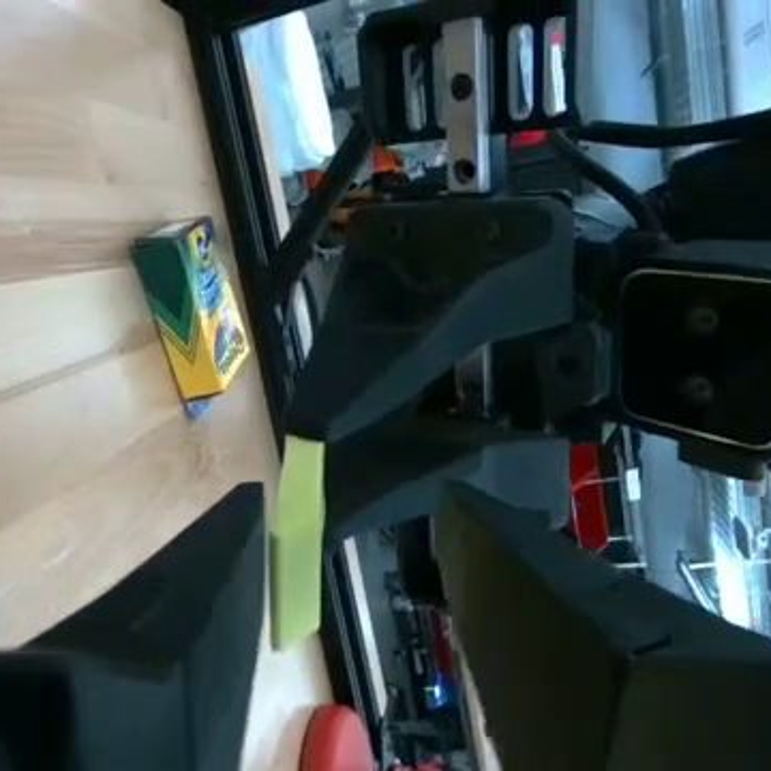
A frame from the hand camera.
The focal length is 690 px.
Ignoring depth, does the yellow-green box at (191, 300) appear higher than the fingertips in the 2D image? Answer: yes
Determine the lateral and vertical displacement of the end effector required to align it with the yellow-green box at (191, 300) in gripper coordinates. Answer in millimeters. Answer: left by 67 millimeters and down by 39 millimeters
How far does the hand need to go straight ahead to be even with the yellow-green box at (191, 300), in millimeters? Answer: 307 millimeters
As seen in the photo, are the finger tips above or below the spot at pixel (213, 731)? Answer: above
